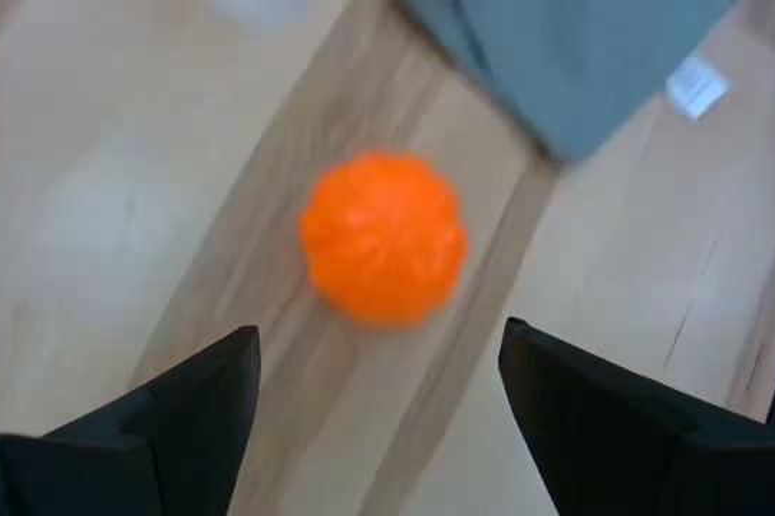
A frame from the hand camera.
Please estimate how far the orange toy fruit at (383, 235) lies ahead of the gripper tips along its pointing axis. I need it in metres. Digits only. 0.03
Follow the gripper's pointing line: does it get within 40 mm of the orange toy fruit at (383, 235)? yes
